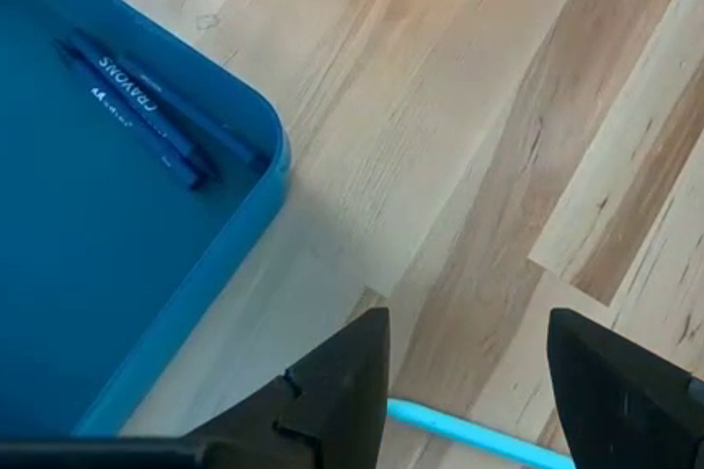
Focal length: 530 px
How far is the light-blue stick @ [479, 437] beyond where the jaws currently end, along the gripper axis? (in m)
Roughly 0.093m ahead of the tips.
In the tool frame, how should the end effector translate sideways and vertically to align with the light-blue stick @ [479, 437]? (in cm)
It's 1.1cm to the right and 10.4cm down in the gripper's frame.
